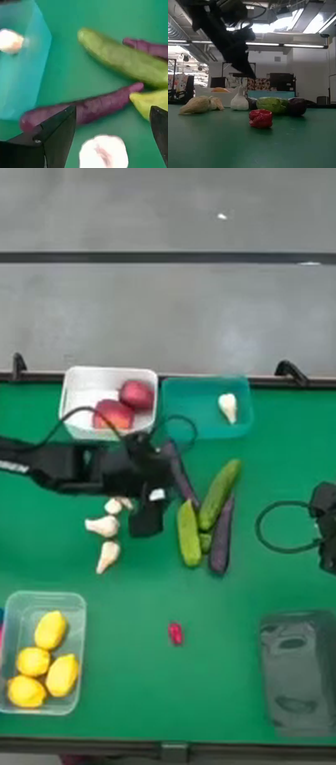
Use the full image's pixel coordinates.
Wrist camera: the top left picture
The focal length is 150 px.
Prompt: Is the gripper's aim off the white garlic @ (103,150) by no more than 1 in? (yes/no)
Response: No.

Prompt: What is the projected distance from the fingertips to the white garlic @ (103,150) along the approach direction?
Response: 0.034 m.

